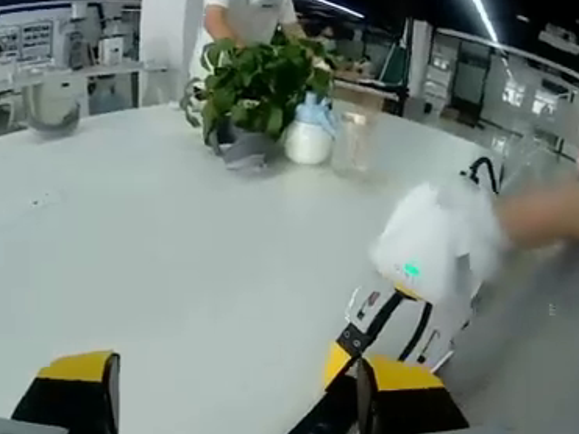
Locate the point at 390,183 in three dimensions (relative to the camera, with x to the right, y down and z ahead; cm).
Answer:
(23.4, -7.3, 73.0)

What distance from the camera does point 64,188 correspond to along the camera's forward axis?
51.8 centimetres

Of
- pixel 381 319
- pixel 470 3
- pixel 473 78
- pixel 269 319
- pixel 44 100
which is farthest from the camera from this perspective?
pixel 473 78

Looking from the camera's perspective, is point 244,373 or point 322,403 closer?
point 322,403

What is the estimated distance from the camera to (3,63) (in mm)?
1887

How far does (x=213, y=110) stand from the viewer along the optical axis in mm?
704

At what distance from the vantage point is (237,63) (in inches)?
25.74

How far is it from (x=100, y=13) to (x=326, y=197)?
5.308 metres

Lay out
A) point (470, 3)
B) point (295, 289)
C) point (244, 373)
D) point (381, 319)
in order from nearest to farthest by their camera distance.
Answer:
point (381, 319)
point (244, 373)
point (295, 289)
point (470, 3)

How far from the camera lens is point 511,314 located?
0.376 metres

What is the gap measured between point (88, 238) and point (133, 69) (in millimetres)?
2703

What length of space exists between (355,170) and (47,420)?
714 millimetres

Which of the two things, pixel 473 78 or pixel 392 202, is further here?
pixel 473 78

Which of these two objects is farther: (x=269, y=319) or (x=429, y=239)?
(x=269, y=319)

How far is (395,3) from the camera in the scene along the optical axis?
3643mm

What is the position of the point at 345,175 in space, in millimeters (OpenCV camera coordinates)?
(127, -90, 727)

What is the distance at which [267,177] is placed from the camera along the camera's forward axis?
67.1cm

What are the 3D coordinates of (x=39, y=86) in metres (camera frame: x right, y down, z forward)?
(-1.909, -1.000, 1.862)

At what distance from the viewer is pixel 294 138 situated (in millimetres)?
726

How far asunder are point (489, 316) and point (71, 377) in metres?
0.460

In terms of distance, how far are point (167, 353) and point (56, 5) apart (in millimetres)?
5688

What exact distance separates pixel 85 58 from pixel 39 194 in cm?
296.5

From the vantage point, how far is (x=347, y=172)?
2.354ft
